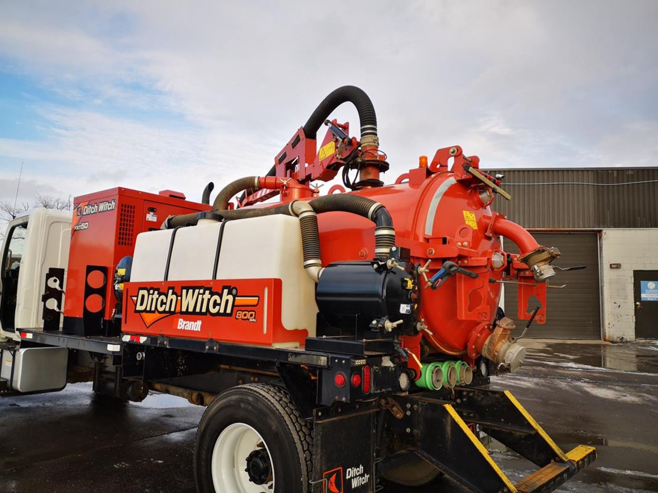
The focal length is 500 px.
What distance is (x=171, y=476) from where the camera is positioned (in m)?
4.77

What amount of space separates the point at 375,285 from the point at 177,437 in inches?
160

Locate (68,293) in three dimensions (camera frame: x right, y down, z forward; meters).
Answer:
(-3.23, 0.58, 6.17)

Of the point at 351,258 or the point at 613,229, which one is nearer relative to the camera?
the point at 351,258

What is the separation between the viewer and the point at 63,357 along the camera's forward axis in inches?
249

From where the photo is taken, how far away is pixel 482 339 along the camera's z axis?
4.09 m

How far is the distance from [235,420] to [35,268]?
4391 millimetres

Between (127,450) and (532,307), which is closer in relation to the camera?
(127,450)

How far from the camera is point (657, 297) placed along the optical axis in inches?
722

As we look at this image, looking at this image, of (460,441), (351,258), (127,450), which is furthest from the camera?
(127,450)

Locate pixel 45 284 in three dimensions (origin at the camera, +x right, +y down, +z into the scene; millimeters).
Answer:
(-3698, 498, 6500)

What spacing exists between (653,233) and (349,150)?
59.8 ft

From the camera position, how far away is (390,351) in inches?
133

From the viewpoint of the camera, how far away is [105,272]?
5.64m

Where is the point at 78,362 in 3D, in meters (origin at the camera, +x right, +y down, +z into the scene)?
(-3.26, 1.50, 6.49)

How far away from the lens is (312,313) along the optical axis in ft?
12.6

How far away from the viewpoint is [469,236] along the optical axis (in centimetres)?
397

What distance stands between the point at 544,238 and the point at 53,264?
17865 millimetres

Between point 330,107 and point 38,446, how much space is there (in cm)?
496

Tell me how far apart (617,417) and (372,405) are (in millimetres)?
5720

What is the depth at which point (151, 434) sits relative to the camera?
6.16 meters

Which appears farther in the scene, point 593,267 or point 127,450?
point 593,267

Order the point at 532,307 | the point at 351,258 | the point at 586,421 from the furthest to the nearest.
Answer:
1. the point at 532,307
2. the point at 586,421
3. the point at 351,258
